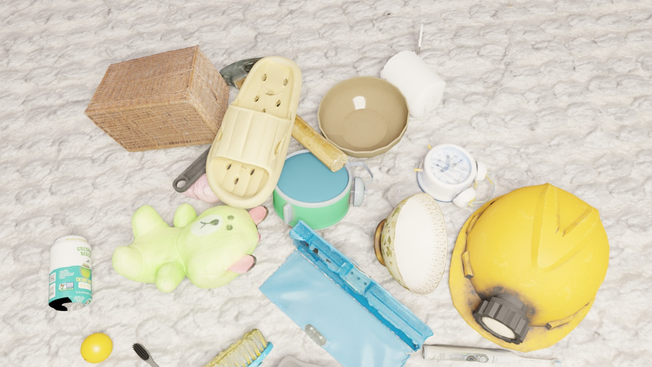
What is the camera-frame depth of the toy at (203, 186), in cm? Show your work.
Edge pixels: (198, 178), (219, 201)
Actual span across the view: about 4.9 cm
Span in pixels = sqrt((219 - 198)^2 + (201 - 178)^2) = 31 px
Focal length: about 470 px
Distance from the camera = focal length * actual span / span in pixels = 470 * 4.9 / 31 = 74.3 cm
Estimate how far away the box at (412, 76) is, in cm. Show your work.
Edge pixels: (394, 54), (437, 107)
Actual span across the view: about 12.0 cm
Span in pixels = sqrt((437 - 394)^2 + (107 - 54)^2) = 68 px
Distance from the camera = focal length * actual span / span in pixels = 470 * 12.0 / 68 = 82.9 cm
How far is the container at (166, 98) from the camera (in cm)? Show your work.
Edge pixels: (85, 109), (226, 109)
Actual span across the view: about 23.0 cm
Span in pixels = 226 - 85 = 141 px
Distance from the camera = focal length * actual span / span in pixels = 470 * 23.0 / 141 = 76.7 cm
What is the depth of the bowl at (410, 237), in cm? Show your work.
Edge pixels: (419, 193), (419, 294)
Actual span across the view: about 14.5 cm
Span in pixels = 294 - 193 = 101 px
Distance from the camera = focal length * actual span / span in pixels = 470 * 14.5 / 101 = 67.5 cm
